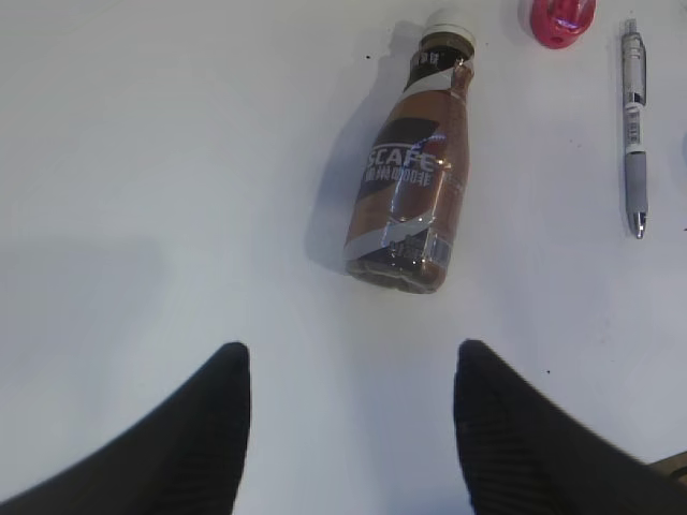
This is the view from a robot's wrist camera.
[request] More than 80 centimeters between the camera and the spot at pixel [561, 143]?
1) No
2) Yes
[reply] 1) No
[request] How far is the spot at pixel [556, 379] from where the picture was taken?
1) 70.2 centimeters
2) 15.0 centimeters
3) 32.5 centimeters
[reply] 3) 32.5 centimeters
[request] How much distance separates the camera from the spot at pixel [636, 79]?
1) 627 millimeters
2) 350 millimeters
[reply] 2) 350 millimeters
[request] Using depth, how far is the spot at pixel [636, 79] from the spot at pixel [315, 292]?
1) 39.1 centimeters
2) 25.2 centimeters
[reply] 2) 25.2 centimeters
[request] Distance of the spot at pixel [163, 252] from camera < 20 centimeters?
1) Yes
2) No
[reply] 2) No
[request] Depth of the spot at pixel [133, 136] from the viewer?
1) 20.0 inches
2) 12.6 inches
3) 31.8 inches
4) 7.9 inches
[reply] 2) 12.6 inches
